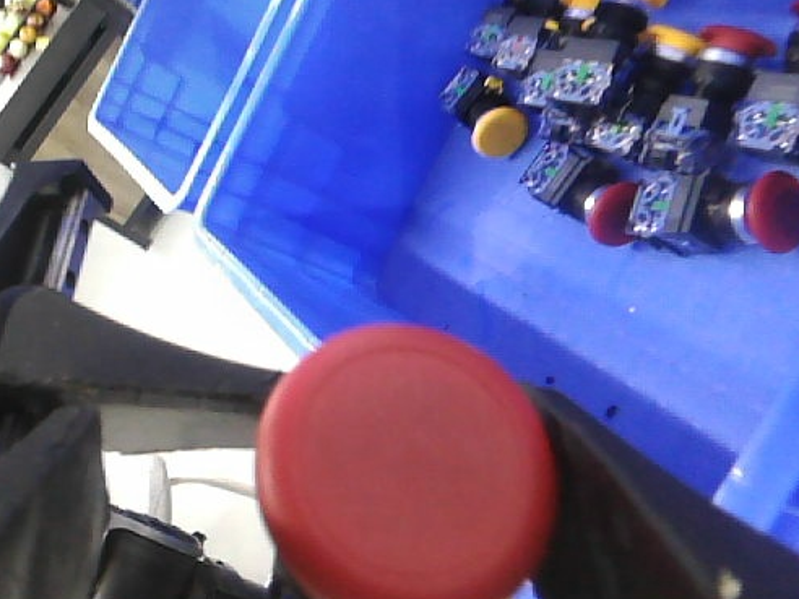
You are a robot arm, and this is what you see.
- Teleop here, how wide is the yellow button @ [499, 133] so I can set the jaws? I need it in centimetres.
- About 3.7 cm.
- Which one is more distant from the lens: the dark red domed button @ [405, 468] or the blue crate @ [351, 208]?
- My answer is the blue crate.
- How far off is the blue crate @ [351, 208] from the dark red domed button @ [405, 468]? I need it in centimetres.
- About 50.9 cm, straight-line.
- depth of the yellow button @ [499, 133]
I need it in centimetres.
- I'd say 54.1 cm.
